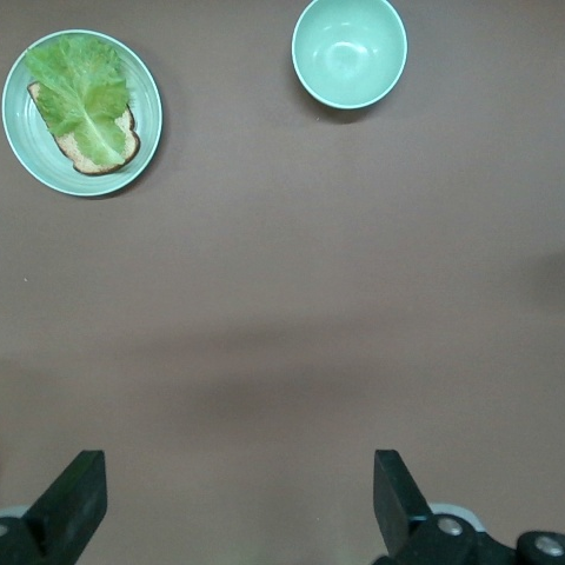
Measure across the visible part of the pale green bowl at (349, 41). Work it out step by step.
Physical size ~ 13.5 cm
Edge pixels: (292, 54), (406, 54)
Apparent size = 406 - 292 = 114 px
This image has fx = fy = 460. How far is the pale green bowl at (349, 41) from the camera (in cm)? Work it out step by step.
Depth = focal length * physical size / apparent size = 460 * 13.5 / 114 = 54.5 cm
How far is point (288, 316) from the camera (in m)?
0.629
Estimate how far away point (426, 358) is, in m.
0.639
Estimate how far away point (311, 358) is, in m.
0.638
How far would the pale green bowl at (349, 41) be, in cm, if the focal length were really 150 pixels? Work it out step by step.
Depth = focal length * physical size / apparent size = 150 * 13.5 / 114 = 17.8 cm
